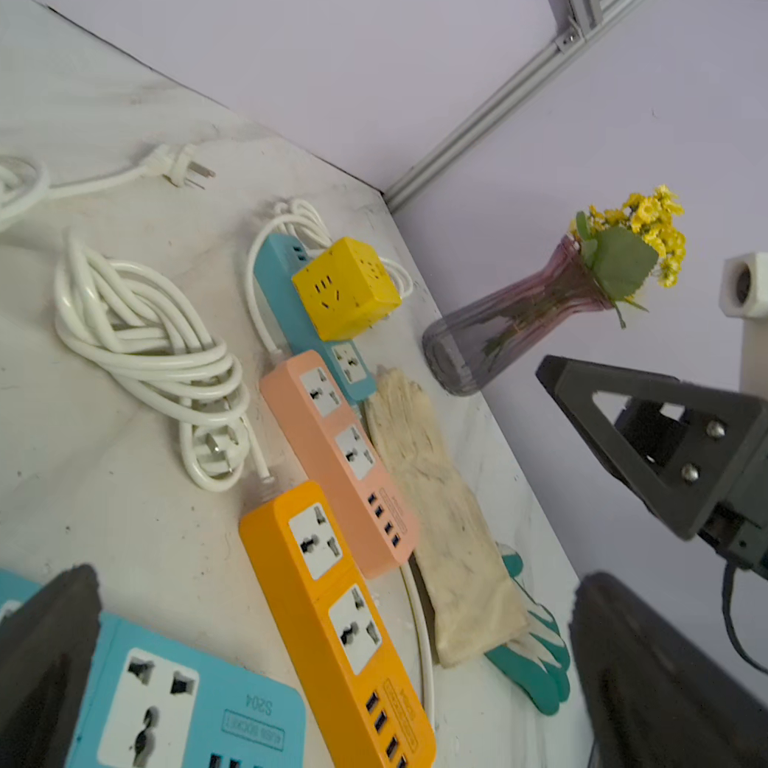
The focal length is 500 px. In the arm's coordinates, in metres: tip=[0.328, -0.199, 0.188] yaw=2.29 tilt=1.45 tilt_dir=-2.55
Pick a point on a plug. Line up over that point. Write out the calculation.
Plug: pixel (337, 456)
Going straight down, the gripper lands: below the picture
Error right in the picture ≈ 0.132 m
Error up in the picture ≈ 0.182 m
Picture right, in the arm's axes = (cos(yaw), sin(yaw)) = (cos(2.29), sin(2.29)) = (-0.659, 0.752)
Picture up, in the arm's axes = (-sin(yaw), cos(yaw)) = (-0.752, -0.659)
Move = error right × picture right + error up × picture up = 0.132 × (-0.659, 0.752) + 0.182 × (-0.752, -0.659) = (-0.224, -0.021) m
New position = tip + move = (0.328, -0.199) + (-0.224, -0.021) = (0.104, -0.220) m
Length of the move = √((-0.224)² + (-0.021)²) = 0.225 m
Lined up to begin with (within 0.02 m)? 0.225 ≥ 0.02, so no
